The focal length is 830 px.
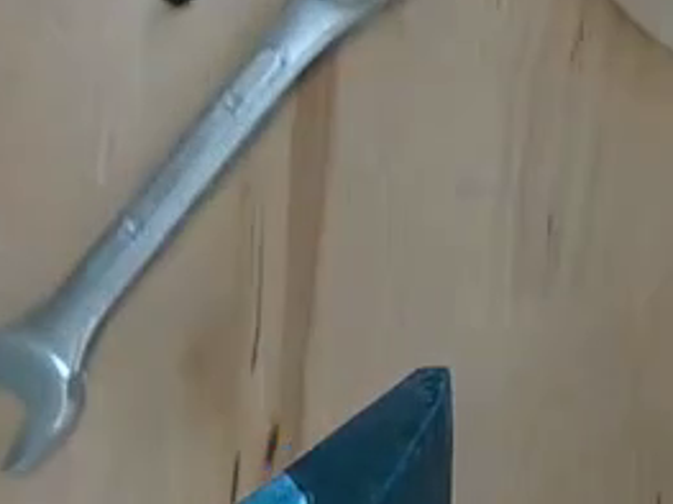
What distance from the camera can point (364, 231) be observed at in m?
0.177

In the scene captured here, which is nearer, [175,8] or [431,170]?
[431,170]

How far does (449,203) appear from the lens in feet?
0.569

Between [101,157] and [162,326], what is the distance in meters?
0.041

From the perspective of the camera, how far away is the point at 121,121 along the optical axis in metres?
0.196

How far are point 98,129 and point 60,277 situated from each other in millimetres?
33

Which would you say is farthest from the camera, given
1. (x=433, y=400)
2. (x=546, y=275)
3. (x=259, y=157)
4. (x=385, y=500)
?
(x=259, y=157)

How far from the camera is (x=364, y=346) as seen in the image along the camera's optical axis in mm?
173

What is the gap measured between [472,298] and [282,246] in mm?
42

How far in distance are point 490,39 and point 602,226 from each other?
48mm

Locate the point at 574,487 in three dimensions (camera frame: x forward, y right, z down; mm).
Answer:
(157, 47, 47)

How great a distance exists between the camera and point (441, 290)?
171mm

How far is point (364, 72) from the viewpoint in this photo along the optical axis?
183 mm

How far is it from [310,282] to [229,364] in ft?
0.078

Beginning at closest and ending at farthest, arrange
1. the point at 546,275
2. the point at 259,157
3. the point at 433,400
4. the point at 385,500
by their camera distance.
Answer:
the point at 385,500 < the point at 433,400 < the point at 546,275 < the point at 259,157

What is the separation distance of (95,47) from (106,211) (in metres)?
0.038

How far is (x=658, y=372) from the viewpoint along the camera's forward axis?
15.7cm

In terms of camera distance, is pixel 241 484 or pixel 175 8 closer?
pixel 241 484

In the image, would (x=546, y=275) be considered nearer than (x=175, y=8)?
Yes

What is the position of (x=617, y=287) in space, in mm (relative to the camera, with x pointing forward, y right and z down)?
(161, 57, 7)

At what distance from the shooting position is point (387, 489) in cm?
7.0

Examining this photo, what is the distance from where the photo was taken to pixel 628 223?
0.163m

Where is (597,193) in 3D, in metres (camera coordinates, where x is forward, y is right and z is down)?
(0.166, 0.054, -0.012)
